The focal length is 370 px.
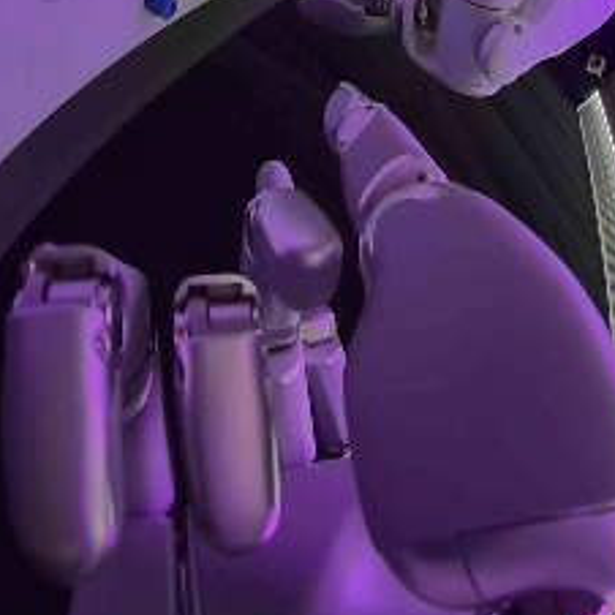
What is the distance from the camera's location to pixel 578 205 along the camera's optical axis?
1524mm

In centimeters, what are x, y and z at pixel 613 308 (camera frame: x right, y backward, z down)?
(137.3, -129.0, 5.1)

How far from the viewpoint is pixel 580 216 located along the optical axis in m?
1.499

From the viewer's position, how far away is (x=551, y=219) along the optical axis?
131.4cm

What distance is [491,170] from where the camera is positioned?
3.888 feet

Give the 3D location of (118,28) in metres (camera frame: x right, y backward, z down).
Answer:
(-0.149, -0.225, -0.158)

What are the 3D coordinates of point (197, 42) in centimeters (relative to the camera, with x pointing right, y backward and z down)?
(-13.2, -36.0, -23.0)

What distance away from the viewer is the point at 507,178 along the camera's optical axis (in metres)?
1.231

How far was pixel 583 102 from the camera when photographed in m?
2.038

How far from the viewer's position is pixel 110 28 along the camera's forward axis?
0.713 feet

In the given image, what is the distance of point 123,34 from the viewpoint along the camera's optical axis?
0.235 m

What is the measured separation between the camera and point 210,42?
39.1 centimetres
